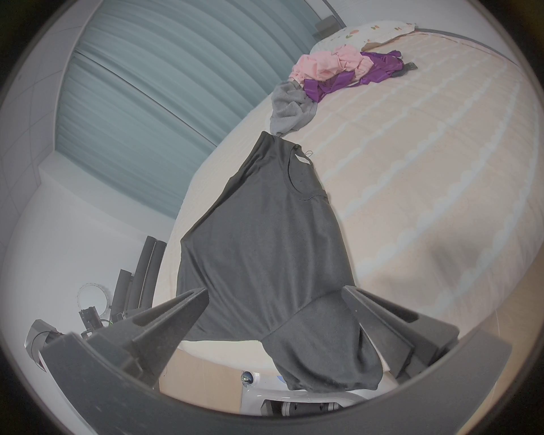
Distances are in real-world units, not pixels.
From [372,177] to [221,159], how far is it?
2.704 ft

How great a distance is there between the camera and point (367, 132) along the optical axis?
210 mm

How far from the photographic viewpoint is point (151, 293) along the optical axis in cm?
149.5

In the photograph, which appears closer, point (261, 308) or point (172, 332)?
point (172, 332)

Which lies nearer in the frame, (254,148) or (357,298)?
(357,298)

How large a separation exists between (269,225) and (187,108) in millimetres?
1658

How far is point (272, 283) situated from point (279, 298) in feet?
0.09

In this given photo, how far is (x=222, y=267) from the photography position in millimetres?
313

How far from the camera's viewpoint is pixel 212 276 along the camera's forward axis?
0.33m

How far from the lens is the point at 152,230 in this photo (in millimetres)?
1992

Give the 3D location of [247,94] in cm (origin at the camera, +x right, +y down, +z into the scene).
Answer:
(-24.3, -117.5, 115.3)

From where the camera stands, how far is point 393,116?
180 mm

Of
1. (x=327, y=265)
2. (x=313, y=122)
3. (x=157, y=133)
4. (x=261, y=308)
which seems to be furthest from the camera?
(x=157, y=133)

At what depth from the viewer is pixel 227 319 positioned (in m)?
0.23

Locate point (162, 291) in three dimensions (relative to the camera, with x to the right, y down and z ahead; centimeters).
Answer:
(-54.8, 37.2, 57.9)

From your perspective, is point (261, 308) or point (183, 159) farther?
point (183, 159)

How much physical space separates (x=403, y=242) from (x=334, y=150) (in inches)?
7.76

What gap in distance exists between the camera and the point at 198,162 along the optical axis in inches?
64.97

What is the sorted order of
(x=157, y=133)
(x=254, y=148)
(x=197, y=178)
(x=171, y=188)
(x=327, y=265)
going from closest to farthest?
(x=327, y=265)
(x=254, y=148)
(x=197, y=178)
(x=157, y=133)
(x=171, y=188)

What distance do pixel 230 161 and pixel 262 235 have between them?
1.683 feet

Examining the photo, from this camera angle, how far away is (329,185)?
0.741ft

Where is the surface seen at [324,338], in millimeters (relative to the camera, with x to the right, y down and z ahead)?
(58, 134, 130)

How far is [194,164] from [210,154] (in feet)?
1.92
